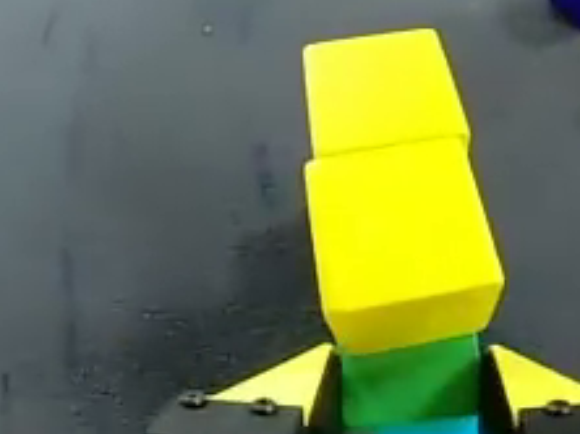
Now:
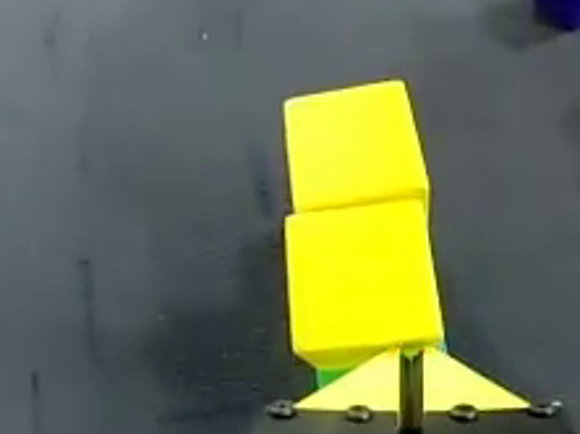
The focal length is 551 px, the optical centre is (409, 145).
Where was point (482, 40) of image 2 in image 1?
[498, 38]
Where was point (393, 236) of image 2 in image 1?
[435, 176]
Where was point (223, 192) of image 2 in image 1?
[223, 184]
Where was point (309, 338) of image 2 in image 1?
[341, 297]
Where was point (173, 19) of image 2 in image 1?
[176, 12]
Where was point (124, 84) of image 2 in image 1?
[121, 75]
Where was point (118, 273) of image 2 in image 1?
[105, 267]
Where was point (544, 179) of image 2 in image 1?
[569, 174]
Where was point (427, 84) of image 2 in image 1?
hidden
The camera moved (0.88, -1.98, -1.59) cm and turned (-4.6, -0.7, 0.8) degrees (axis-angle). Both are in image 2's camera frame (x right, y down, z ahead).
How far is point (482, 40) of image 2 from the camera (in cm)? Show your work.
Same point in image 1: (498, 38)
Lens distortion: small
With the camera's turn undone = (498, 38) rotated by (4.6, 0.7, -0.8) degrees = (505, -10)
Parallax in y = -10 - 40 = -50 px
Pixels from centre = -10 - 145 = -155 px
Depth = (focal length * move down - pixels from centre * move ahead) / parallax = (551 * (-1.98) - (-155) * (-1.59)) / (-50) = (-1090.98 - 246.45) / (-50) = -1337.43 / (-50) = 26.7 cm
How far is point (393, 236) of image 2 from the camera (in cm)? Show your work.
Same point in image 1: (435, 176)
Lens distortion: small
With the camera's turn undone = (435, 176) rotated by (4.6, 0.7, -0.8) degrees = (442, 131)
Parallax in y = 131 - 236 = -105 px
Pixels from centre = 131 - 145 = -14 px
Depth = (focal length * move down - pixels from centre * move ahead) / parallax = (551 * (-1.98) - (-14) * (-1.59)) / (-105) = (-1090.98 - 22.26) / (-105) = -1113.24 / (-105) = 10.6 cm
